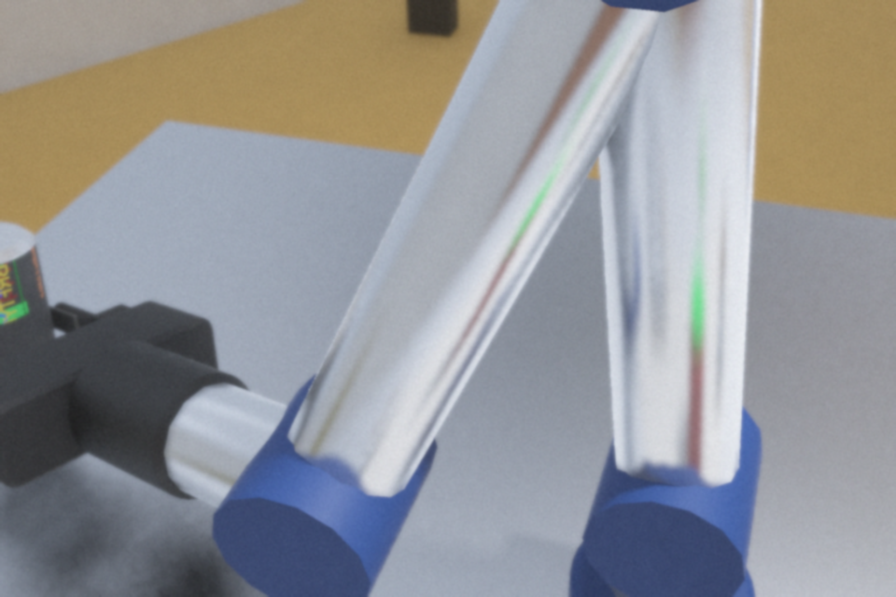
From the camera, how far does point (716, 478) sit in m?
0.382

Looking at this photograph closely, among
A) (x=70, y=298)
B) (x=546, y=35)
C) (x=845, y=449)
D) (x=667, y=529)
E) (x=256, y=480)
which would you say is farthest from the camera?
(x=70, y=298)

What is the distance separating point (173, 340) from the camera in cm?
48.1

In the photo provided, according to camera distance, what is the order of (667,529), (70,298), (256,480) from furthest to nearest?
(70,298) > (667,529) > (256,480)

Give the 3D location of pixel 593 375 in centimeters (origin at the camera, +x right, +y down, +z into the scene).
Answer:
(9.1, 4.8, 61.6)

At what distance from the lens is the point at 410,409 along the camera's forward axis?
337 millimetres

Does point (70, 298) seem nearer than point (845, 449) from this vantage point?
No

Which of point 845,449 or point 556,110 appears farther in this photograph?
point 845,449

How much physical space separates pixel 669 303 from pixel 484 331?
63 millimetres

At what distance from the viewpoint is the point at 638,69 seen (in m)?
0.283

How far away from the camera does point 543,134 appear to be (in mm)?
285

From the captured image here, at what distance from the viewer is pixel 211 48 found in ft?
10.555

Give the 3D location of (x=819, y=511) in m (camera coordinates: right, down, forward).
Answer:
(0.199, 0.114, 0.526)

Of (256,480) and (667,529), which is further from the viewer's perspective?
(667,529)

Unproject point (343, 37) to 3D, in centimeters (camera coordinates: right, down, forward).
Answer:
(-34.7, -86.3, 324.7)

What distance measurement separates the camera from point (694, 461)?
373mm

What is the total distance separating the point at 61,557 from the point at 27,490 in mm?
58

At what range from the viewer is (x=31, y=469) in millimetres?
432

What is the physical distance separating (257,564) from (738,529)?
18.5 centimetres

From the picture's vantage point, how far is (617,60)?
276mm

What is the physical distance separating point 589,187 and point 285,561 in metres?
0.500

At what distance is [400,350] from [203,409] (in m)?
0.119

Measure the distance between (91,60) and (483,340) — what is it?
122.91 inches
